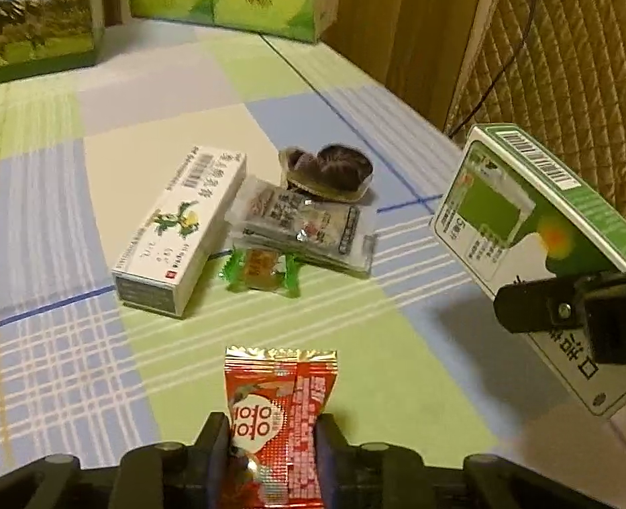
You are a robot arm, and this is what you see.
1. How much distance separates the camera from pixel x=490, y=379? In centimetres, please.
about 25.9 cm
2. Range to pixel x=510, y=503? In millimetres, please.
about 73 mm
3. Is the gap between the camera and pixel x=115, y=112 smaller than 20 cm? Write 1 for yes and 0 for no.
0
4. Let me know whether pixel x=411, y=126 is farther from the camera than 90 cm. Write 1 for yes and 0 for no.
0
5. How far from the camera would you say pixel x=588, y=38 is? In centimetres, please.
about 64.1 cm
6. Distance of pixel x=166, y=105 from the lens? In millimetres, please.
about 426 mm
